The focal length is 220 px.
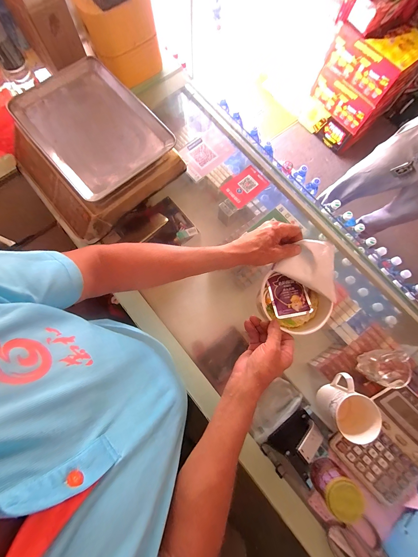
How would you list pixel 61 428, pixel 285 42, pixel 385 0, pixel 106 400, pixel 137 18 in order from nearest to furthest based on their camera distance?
pixel 61 428, pixel 106 400, pixel 137 18, pixel 385 0, pixel 285 42

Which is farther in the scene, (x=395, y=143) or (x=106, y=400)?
(x=395, y=143)

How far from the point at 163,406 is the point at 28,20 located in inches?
35.63

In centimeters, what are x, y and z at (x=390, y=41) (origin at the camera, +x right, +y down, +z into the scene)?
(95.0, -124.1, 115.2)

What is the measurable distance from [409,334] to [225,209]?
1.224m

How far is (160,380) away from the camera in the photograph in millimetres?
342

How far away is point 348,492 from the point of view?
38.0 cm

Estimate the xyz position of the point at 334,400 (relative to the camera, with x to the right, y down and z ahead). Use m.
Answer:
(0.235, 0.229, 0.412)

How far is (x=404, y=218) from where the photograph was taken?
100.1 centimetres

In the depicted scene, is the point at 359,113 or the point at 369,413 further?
the point at 359,113

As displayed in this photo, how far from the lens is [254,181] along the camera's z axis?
0.597m

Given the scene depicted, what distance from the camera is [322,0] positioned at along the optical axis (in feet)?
3.993

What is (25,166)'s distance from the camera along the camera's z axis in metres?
0.572

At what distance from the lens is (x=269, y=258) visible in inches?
15.07

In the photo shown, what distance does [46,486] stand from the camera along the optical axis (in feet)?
0.471

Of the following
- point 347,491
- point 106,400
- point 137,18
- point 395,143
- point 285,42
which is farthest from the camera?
point 285,42

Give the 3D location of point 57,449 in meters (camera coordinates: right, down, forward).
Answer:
(-0.113, 0.128, 0.165)

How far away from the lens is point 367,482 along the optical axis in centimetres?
43.6

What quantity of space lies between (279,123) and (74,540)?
7.075 feet

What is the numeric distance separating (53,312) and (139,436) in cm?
16.4

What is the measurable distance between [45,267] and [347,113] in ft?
6.313

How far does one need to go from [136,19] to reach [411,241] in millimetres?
1945

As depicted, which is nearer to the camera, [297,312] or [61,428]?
[61,428]
